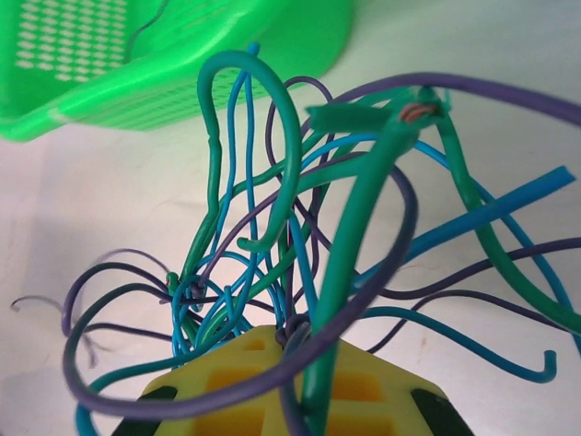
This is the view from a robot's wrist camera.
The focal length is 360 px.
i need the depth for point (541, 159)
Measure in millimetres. 151 mm
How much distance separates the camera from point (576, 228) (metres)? 0.142 m
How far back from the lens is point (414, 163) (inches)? 7.0 in
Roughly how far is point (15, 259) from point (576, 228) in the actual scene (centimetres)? 50.0 cm
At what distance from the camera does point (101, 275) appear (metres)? 0.309 m
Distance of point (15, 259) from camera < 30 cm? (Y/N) N
